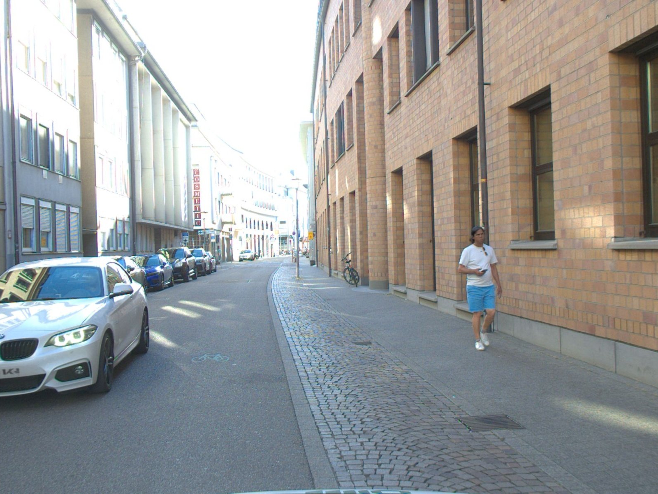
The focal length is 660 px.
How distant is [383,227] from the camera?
22.0 meters

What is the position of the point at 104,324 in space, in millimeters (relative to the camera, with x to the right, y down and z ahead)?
(-2437, 800, 7183)

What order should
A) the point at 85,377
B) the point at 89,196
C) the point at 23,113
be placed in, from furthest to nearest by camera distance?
the point at 89,196
the point at 23,113
the point at 85,377

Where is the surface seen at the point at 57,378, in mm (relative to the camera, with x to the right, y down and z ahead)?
(-2737, 1265, 6674)

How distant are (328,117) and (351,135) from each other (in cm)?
693

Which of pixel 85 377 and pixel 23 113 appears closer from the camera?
pixel 85 377

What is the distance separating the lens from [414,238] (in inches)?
671

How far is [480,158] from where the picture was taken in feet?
39.0

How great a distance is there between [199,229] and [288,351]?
4759 cm

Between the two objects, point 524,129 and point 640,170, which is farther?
point 524,129

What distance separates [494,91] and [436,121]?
11.7ft

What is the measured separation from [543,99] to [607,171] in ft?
8.36

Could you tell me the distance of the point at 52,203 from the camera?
22882mm

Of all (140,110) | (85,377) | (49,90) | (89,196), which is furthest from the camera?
(140,110)

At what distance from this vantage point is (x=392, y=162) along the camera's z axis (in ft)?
63.8

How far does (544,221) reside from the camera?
413 inches

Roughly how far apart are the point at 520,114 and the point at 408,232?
7.25 meters

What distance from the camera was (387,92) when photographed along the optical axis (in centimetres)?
1990

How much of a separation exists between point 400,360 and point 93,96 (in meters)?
23.8

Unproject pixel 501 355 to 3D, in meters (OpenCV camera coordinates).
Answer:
(2.34, 1.39, 9.04)

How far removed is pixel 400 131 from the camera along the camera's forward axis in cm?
1818

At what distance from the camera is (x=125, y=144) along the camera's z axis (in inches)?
1353

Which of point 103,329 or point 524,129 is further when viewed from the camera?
point 524,129
